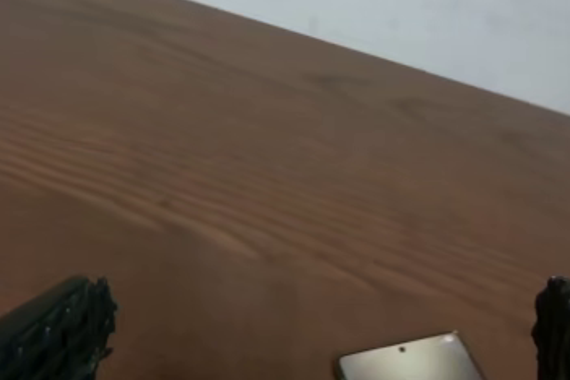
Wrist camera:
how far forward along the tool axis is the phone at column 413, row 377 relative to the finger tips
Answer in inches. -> 4 inches
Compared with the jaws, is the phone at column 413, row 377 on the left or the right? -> Right
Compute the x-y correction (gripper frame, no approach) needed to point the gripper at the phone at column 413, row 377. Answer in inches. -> 2 inches right; 6 inches down
